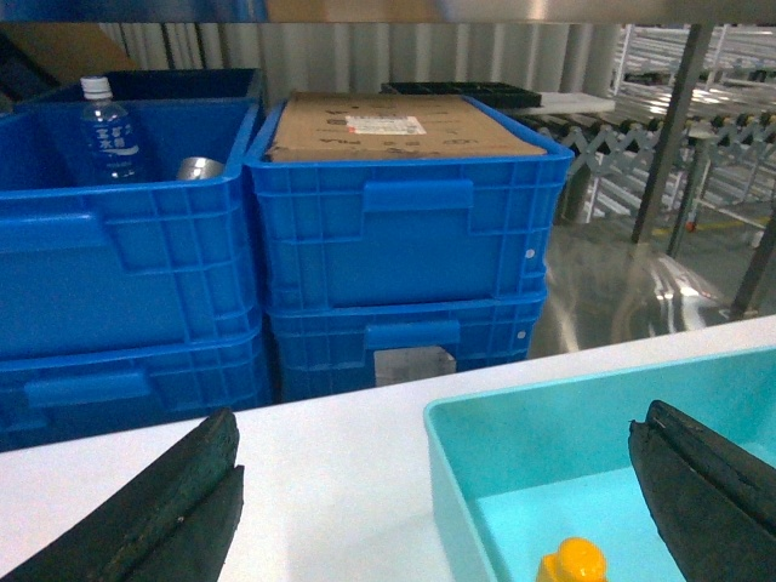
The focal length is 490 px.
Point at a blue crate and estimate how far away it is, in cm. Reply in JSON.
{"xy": [394, 230], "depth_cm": 49.3}
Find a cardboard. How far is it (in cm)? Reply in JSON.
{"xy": [324, 126], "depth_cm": 61.9}
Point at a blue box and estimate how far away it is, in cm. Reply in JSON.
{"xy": [66, 397], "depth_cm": 45.6}
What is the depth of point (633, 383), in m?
0.36
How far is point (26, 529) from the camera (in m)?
0.37
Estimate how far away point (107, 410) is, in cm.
48.9
